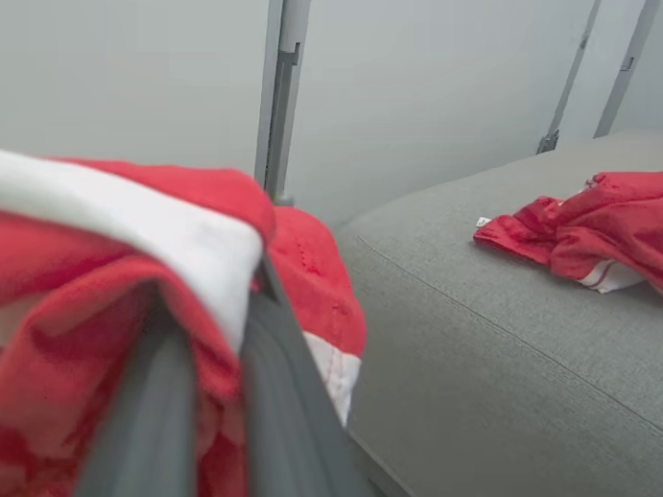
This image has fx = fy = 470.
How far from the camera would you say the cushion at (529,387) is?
I'd estimate 16.9 in.
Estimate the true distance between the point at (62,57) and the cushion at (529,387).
They're about 21.5 in apart.
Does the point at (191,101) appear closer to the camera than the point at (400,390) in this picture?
Nope
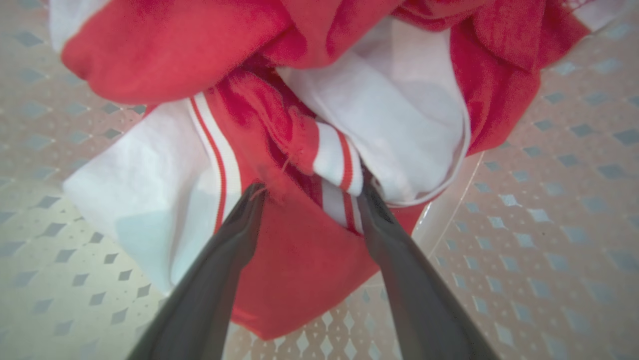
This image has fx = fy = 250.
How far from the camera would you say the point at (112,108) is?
I'd estimate 4.9 in.
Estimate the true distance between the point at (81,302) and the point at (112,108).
They're about 3.7 in apart.
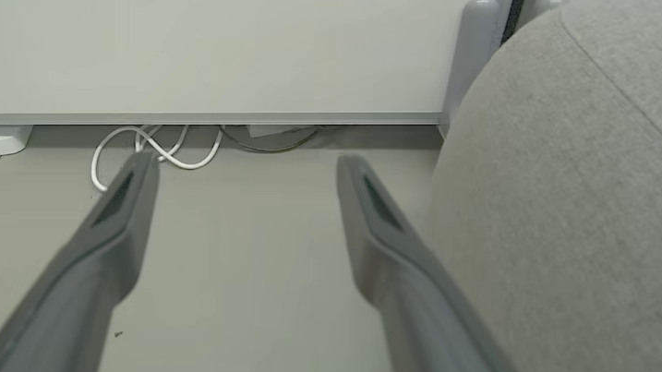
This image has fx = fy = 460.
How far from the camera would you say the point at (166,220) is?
I'd estimate 22.8 in.
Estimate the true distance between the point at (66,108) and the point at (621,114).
They're about 25.9 in apart.
